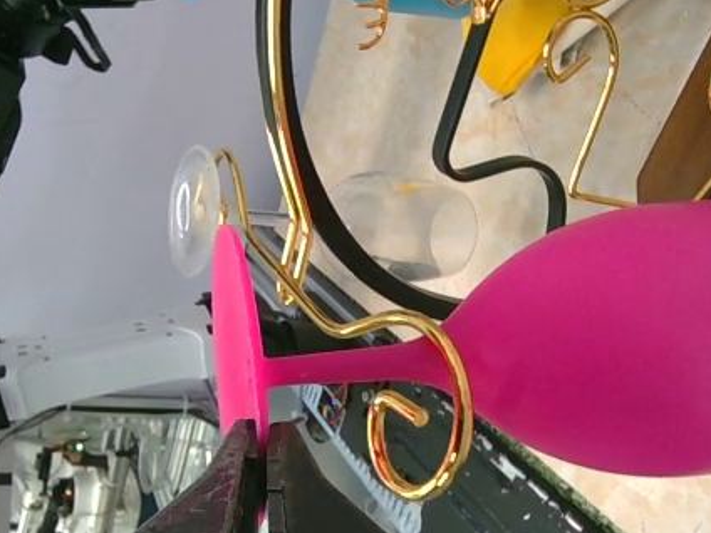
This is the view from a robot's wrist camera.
Question: Point [354, 515] closer than 6 cm to the lens? Answer in JSON.
Answer: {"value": false}

Question: Give me the range from the camera to point [319, 460]. In centimeters, please. Answer in JSON.
Answer: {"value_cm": 70.9}

Question: What's the distance to point [700, 227] from the camera position (centimeters)? Answer in JSON.
Answer: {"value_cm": 17.4}

Question: Range to point [544, 24] (centimeters)? Answer in JSON.
Answer: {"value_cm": 46.0}

Question: Please tell me the depth of point [168, 186] as seen from the camera. In centimeters, please. Answer in JSON.
Answer: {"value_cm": 86.9}

Question: What distance separates point [535, 344] from the camera (centimeters)? Answer in JSON.
Answer: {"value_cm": 16.0}

